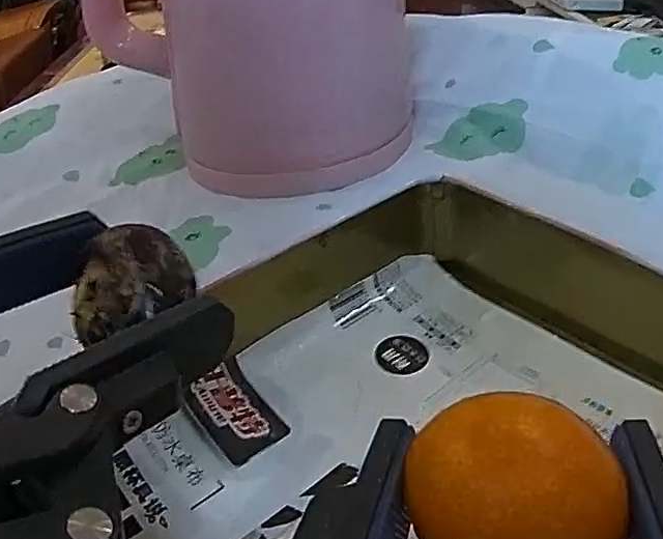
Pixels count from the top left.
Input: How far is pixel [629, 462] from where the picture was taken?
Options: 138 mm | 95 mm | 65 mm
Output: 95 mm
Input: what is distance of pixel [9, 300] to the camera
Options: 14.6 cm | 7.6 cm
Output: 14.6 cm
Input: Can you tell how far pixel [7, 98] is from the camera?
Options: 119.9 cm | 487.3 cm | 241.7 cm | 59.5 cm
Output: 241.7 cm
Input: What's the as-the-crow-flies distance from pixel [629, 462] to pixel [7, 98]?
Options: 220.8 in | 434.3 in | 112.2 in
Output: 112.2 in
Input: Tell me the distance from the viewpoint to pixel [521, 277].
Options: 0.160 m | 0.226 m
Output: 0.226 m
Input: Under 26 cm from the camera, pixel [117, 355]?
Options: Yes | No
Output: Yes
